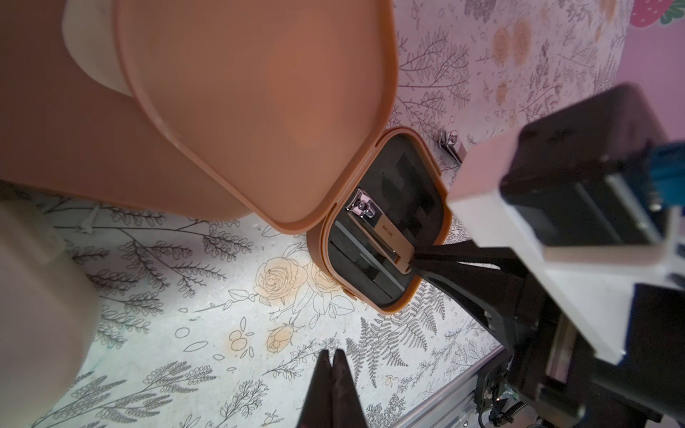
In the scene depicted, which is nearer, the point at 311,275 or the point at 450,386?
the point at 311,275

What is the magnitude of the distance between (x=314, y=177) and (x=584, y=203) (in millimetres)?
99

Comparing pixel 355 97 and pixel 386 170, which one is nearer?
pixel 355 97

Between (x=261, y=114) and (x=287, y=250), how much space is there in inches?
3.02

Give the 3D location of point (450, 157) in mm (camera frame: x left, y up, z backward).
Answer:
(-102, 52, -211)

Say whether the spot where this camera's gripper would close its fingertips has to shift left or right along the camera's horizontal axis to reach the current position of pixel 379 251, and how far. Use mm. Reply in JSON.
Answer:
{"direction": "right", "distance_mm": 31}

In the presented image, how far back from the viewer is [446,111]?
0.20 meters

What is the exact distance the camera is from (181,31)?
0.257 feet

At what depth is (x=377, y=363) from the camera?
0.694ft

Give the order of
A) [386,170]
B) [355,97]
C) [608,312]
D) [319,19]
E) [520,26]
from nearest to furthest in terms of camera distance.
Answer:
[608,312], [319,19], [355,97], [386,170], [520,26]

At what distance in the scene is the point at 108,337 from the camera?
0.352 feet

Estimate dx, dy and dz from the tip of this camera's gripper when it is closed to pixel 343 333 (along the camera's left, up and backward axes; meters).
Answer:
(-0.006, -0.031, -0.089)

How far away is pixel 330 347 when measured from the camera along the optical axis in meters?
0.18

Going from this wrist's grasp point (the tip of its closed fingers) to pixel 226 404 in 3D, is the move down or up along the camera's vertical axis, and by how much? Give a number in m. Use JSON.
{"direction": "down", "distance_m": 0.053}

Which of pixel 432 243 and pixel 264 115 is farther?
pixel 432 243

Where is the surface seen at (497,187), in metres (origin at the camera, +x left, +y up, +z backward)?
(-0.048, 0.009, -0.071)

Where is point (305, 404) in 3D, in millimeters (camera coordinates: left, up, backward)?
(8, -46, -64)

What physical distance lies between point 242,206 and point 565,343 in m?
0.15

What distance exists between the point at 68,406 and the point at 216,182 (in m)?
0.11

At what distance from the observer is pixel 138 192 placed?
8.3 centimetres

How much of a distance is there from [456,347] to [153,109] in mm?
341

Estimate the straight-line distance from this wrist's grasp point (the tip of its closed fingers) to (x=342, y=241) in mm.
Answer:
66

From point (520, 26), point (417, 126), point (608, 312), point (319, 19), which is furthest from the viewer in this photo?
point (520, 26)

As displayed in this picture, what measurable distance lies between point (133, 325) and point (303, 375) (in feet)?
0.36

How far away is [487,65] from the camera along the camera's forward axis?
0.22m

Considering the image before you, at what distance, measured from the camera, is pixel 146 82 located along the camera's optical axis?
0.07 meters

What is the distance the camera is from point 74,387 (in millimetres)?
104
